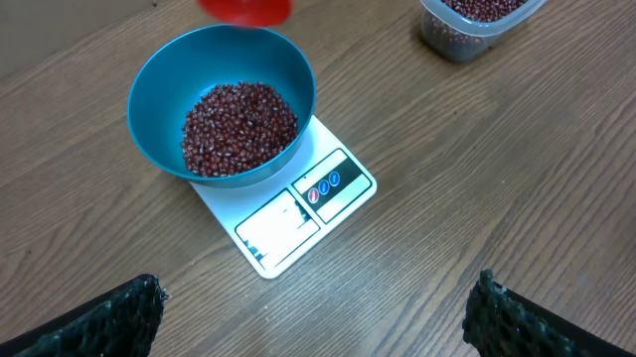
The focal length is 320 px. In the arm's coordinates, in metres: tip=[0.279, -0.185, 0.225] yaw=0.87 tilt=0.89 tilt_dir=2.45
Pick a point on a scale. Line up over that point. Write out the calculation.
Scale: pixel (297, 214)
Where the gripper would land: (320, 316)
Gap right in the picture: about -0.024 m
Gap up in the picture: about 0.095 m
Picture right, in the arm's axes = (cos(yaw), sin(yaw)) = (cos(0.87), sin(0.87)) = (0.645, 0.764)
Picture up, in the arm's axes = (-sin(yaw), cos(yaw)) = (-0.764, 0.645)
Move = gap right * picture right + gap up * picture up = -0.024 * (0.645, 0.764) + 0.095 * (-0.764, 0.645) = (-0.088, 0.043) m
New position = tip + move = (0.279, -0.185) + (-0.088, 0.043) = (0.191, -0.142) m
Length of the move = sqrt((-0.088)^2 + 0.043^2) = 0.098 m
Lined up before moving (within 0.02 m)? 0.098 >= 0.02, so no
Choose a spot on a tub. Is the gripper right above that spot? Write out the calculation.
Tub: pixel (477, 24)
Where the gripper would land: (320, 316)
Gap right in the picture: about 0.173 m
Gap up in the picture: about 0.295 m
Picture right, in the arm's axes = (cos(yaw), sin(yaw)) = (cos(0.87), sin(0.87)) = (0.645, 0.764)
Picture up, in the arm's axes = (-sin(yaw), cos(yaw)) = (-0.764, 0.645)
Move = gap right * picture right + gap up * picture up = 0.173 * (0.645, 0.764) + 0.295 * (-0.764, 0.645) = (-0.114, 0.322) m
New position = tip + move = (0.279, -0.185) + (-0.114, 0.322) = (0.165, 0.137) m
Length of the move = sqrt((-0.114)^2 + 0.322^2) = 0.342 m
Lined up (within 0.02 m)? 0.342 >= 0.02, so no
